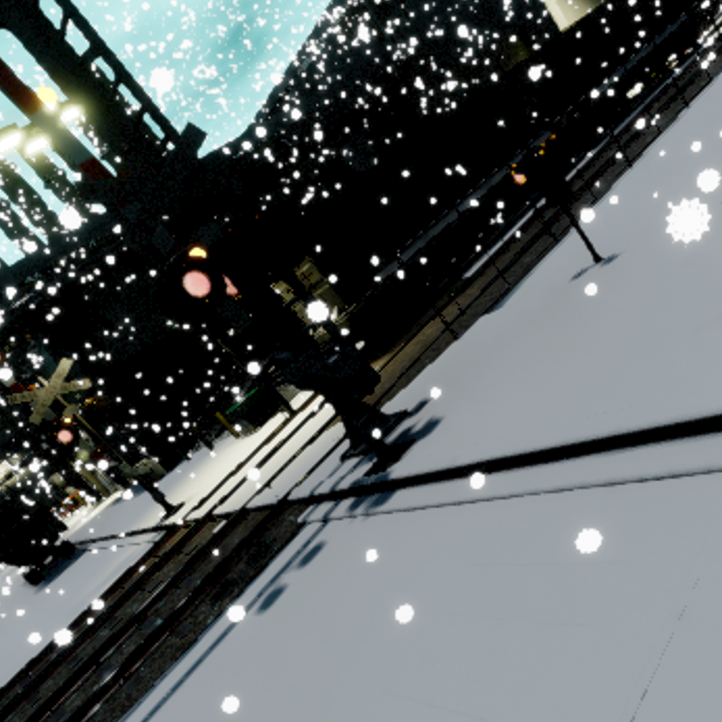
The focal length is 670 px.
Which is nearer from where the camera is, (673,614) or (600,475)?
(673,614)

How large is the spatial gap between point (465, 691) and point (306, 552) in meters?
5.39

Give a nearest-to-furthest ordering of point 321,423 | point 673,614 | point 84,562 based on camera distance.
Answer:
point 673,614 < point 321,423 < point 84,562

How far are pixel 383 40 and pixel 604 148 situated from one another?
29847 millimetres

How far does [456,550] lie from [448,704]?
6.77ft

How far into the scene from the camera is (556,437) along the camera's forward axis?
247 inches

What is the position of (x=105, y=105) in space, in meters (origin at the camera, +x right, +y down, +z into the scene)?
(-3.44, -3.46, 10.52)

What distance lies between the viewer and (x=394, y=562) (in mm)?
7216

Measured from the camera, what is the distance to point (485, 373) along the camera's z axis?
33.0 ft

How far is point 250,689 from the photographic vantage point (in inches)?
276

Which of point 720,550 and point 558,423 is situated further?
point 558,423

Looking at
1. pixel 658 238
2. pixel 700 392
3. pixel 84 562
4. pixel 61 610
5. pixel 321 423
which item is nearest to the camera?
pixel 700 392

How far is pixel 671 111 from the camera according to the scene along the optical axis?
20659 millimetres

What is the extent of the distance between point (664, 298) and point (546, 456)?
266 cm

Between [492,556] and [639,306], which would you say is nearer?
[492,556]

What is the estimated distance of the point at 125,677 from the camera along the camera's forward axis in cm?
984

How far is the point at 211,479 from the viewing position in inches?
815

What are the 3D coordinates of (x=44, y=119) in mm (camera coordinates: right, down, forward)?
(-3483, -2648, 8671)

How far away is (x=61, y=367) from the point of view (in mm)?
19643

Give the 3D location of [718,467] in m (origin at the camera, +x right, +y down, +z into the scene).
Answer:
(2.64, 0.78, 4.52)

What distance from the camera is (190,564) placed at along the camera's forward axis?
1287 centimetres

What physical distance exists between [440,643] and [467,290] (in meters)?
13.4

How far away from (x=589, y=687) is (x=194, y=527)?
12935 millimetres
